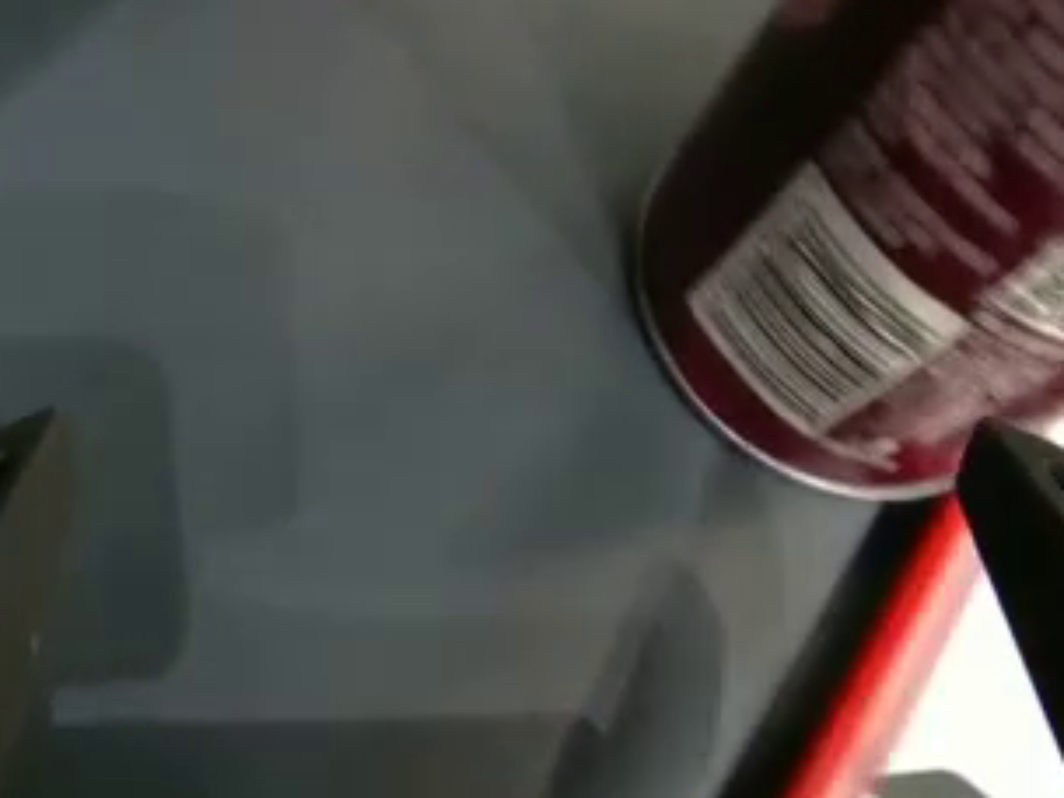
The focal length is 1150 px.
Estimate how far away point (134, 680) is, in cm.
13.6
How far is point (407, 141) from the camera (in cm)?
16.7
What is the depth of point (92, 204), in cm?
15.4
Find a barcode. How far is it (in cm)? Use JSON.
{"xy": [827, 327], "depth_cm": 13.4}
